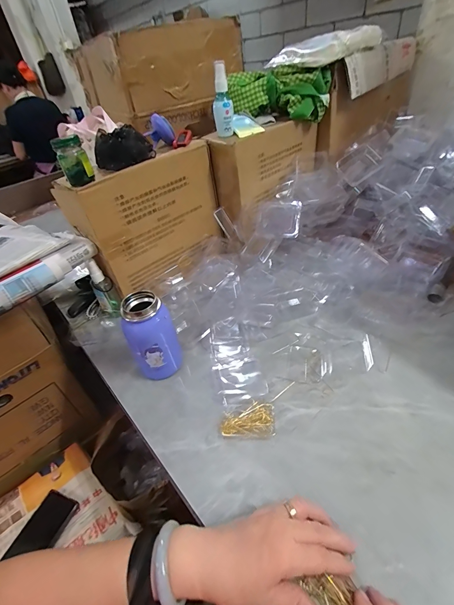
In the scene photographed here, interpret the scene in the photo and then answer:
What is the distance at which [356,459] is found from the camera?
0.375 m

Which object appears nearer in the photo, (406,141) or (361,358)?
(361,358)

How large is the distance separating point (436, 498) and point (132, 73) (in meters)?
0.914

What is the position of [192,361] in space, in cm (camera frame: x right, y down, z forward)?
(-6.0, 10.3, 52.2)

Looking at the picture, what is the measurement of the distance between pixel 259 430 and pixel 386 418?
0.173 meters

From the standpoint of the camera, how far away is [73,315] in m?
0.671

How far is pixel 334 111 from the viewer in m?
0.694

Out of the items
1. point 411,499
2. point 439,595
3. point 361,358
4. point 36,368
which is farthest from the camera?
point 36,368

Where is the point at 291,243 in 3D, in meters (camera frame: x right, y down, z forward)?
(0.154, -0.142, 0.718)

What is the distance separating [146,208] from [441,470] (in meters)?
0.598

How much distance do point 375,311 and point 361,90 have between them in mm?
505

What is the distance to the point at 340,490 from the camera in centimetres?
34.9

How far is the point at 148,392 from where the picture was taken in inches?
19.18

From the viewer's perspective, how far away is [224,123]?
60.2 centimetres

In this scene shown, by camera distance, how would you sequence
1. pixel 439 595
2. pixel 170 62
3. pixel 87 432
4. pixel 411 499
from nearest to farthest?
pixel 439 595, pixel 411 499, pixel 170 62, pixel 87 432

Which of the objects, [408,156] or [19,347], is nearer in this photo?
[19,347]

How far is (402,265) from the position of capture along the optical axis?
2.006 ft

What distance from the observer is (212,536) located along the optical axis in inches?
11.31

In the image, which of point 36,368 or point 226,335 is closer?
point 226,335

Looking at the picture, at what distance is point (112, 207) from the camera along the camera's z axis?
531 mm

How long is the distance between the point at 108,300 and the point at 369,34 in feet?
2.561

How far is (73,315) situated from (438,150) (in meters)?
0.877

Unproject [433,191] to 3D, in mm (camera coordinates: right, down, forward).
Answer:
(426, -228, 617)
